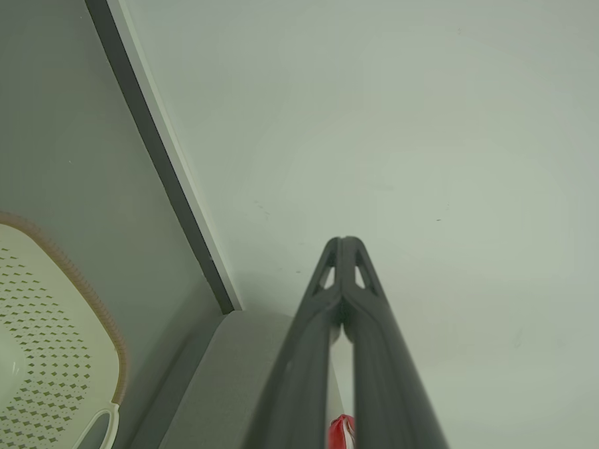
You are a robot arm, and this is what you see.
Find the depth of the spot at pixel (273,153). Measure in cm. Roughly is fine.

64cm

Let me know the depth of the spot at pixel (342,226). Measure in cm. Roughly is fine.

70cm

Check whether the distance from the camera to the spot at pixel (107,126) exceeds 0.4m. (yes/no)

yes

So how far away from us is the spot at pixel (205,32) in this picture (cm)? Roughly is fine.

55cm

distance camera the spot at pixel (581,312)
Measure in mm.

667mm

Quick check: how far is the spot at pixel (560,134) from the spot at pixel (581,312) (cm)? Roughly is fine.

46cm

